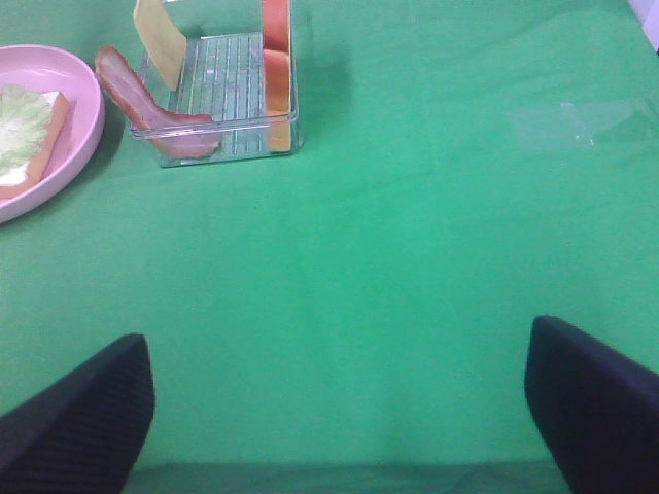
[request] How far forward along the gripper's axis does the bread slice at pixel 19,177 sit relative to the gripper's fingertips?
[A] 0.686 m
[B] 0.299 m
[C] 0.197 m
[D] 0.453 m
[reply] B
[request] where's the bacon strip at pixel 125,86 from the tool tip, lateral vertical and depth
[A] left: 0.147 m, up: 0.032 m and forward: 0.304 m
[B] right: 0.147 m, up: 0.032 m and forward: 0.304 m
[C] right: 0.147 m, down: 0.032 m and forward: 0.304 m
[D] left: 0.147 m, down: 0.032 m and forward: 0.304 m
[reply] A
[request] Is the target, the bread slice at pixel 19,177, left or right of where the fingers are?
[A] right
[B] left
[reply] B
